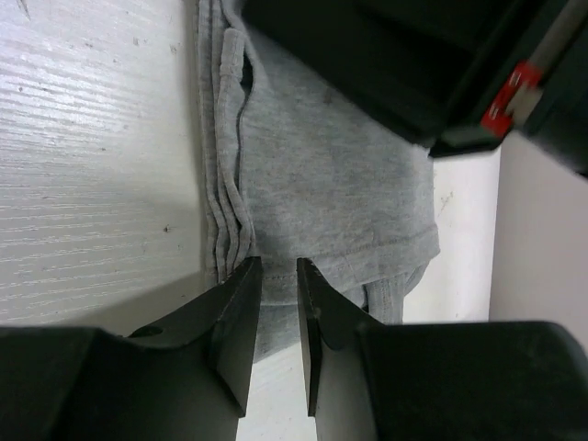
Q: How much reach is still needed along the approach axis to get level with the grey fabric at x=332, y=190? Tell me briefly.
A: Close to 48 millimetres.
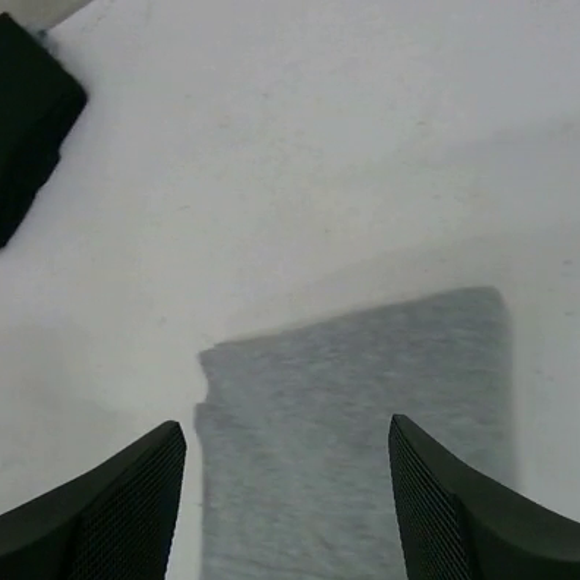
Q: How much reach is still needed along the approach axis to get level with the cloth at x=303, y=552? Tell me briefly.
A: Close to 35 millimetres.
